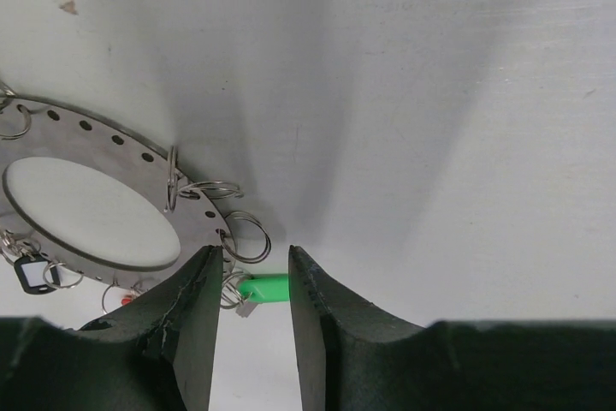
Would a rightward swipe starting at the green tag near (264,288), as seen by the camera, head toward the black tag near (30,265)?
no

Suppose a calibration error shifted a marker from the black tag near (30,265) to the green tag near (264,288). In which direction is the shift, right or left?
right

